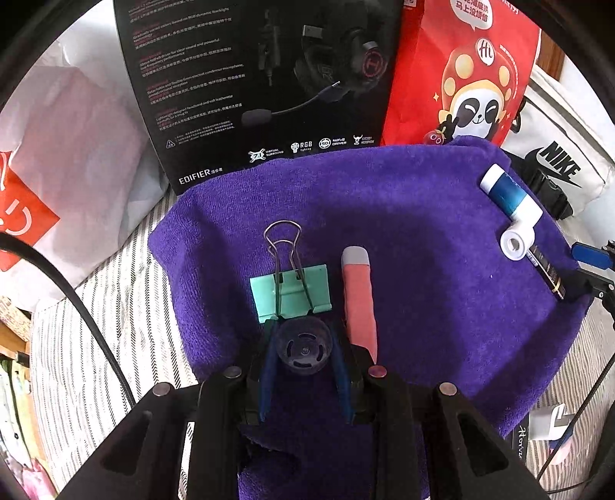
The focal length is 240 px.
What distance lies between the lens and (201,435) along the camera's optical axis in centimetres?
4.7

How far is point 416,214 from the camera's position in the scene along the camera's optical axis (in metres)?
0.167

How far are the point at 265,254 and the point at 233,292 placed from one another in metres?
0.035

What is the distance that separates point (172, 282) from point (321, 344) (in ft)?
0.280

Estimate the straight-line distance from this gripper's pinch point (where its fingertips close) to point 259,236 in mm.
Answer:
65

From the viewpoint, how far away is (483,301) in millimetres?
132

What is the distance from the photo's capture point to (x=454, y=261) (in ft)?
0.484

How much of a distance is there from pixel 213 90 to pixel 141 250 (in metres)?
0.136

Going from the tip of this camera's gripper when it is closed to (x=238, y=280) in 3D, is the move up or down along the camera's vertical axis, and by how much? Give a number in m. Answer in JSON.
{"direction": "up", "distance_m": 0.026}

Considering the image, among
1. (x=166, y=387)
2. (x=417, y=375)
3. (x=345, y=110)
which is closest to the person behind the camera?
(x=166, y=387)

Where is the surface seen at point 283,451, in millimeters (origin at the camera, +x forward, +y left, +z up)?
(76, 8, -78)

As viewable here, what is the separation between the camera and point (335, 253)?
0.151 metres

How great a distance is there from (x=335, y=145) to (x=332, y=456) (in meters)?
0.238

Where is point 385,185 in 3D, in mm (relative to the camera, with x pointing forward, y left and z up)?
(174, -67, 65)

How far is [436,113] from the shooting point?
0.166 metres

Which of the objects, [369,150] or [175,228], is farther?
[369,150]

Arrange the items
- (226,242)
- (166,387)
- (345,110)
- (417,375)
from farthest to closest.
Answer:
(345,110) > (226,242) > (417,375) > (166,387)

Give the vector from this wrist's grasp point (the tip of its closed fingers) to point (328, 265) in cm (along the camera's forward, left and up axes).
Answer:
(1.6, -1.6, 3.5)

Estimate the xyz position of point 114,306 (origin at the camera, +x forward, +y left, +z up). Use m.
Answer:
(0.137, 0.145, -0.031)

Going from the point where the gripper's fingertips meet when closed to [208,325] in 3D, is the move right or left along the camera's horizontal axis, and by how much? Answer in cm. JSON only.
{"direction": "left", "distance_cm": 4.2}

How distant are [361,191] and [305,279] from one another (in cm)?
9.0

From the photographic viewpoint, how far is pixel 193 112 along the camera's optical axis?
5.14 inches

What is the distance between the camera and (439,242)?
0.510ft

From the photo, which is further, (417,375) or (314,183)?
(314,183)

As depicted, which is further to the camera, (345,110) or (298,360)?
(345,110)

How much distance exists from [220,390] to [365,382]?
0.049 meters

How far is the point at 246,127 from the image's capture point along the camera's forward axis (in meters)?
0.158
